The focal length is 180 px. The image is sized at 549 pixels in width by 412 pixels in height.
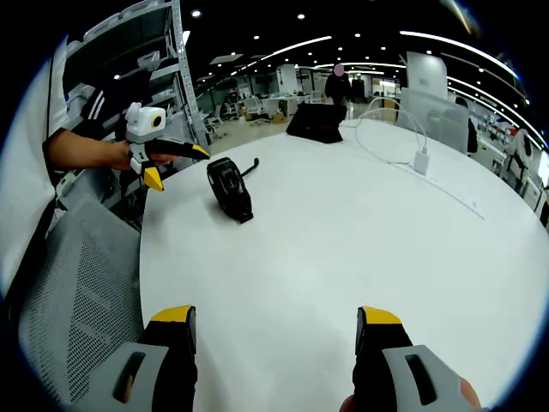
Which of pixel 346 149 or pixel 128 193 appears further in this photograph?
pixel 128 193

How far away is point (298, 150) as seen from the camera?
0.487 m

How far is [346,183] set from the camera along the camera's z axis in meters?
0.325

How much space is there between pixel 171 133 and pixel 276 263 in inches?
48.88

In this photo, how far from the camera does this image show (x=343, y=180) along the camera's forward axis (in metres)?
0.333

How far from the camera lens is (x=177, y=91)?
1092 mm

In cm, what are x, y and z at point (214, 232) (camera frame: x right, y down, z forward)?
(-10.0, 2.2, 27.5)

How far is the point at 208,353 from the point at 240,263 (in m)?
0.118

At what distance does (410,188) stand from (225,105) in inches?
221.13

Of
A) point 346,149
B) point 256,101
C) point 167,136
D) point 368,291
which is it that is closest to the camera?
point 368,291

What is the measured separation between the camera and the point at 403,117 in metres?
0.782

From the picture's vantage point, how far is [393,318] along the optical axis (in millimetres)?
81

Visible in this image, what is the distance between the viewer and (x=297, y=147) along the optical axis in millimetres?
511

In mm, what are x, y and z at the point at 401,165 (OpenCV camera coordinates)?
(313, -133, 365)

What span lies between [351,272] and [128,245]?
1.240 ft

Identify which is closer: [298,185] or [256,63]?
[298,185]

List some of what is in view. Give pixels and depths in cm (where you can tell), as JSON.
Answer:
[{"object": "mesh chair", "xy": [77, 282]}, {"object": "tape measure", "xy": [230, 190], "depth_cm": 26.4}]

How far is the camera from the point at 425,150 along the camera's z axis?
307mm
